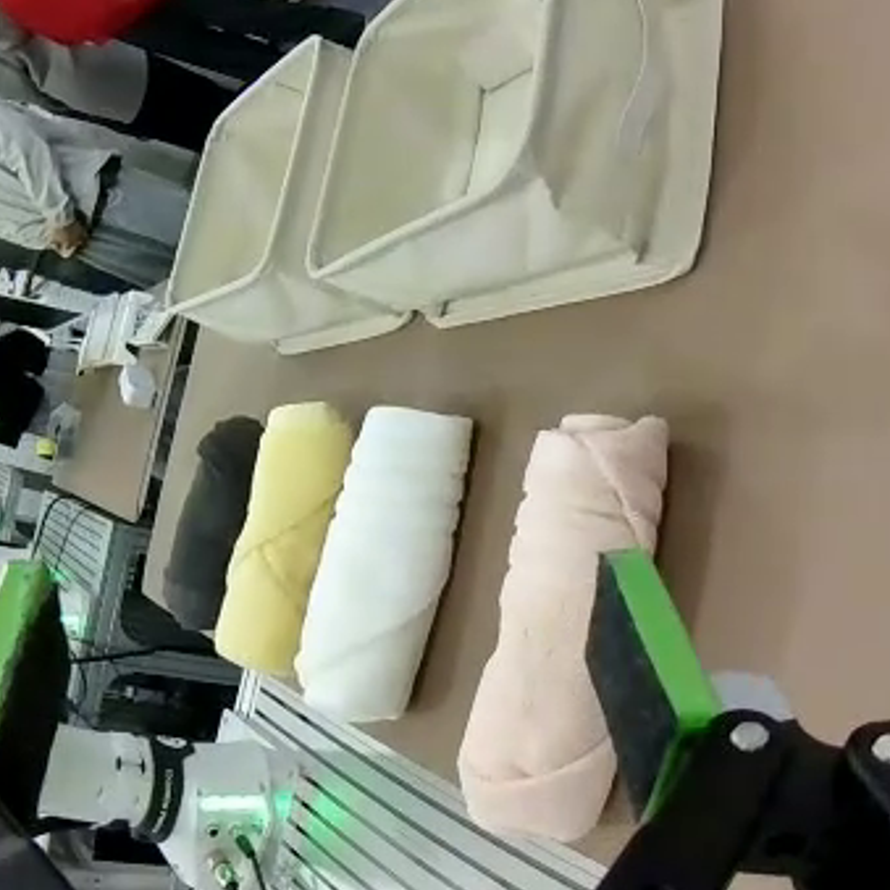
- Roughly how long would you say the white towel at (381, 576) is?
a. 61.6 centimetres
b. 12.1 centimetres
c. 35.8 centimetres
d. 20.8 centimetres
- d. 20.8 centimetres
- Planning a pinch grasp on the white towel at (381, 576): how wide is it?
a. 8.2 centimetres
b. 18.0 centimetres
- a. 8.2 centimetres
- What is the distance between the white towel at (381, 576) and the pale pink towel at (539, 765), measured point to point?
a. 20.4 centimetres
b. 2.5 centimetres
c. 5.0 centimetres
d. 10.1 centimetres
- a. 20.4 centimetres
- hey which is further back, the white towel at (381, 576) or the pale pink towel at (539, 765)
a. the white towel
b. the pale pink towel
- a. the white towel
